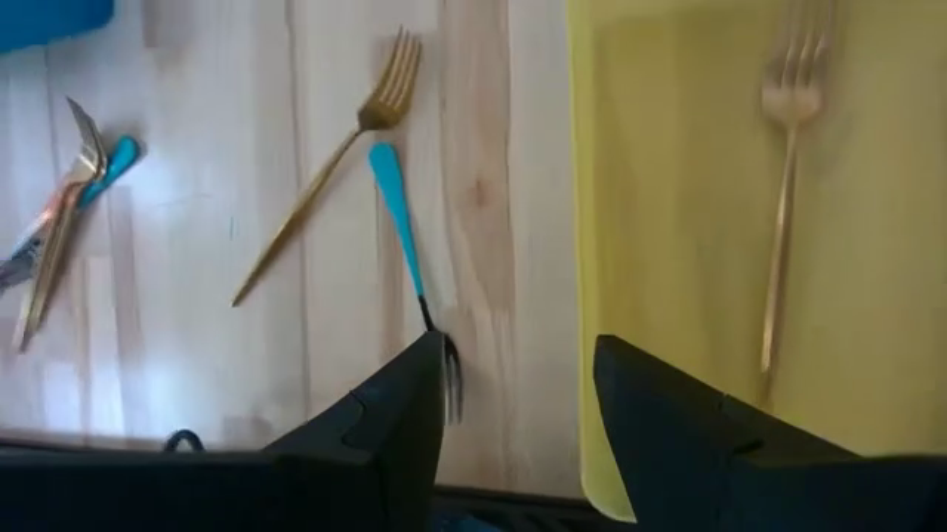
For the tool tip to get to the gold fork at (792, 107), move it 14.9 centimeters right, 5.1 centimeters up and 15.9 centimeters forward.
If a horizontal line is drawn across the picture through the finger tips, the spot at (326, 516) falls below it.
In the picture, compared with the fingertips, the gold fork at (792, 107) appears higher.
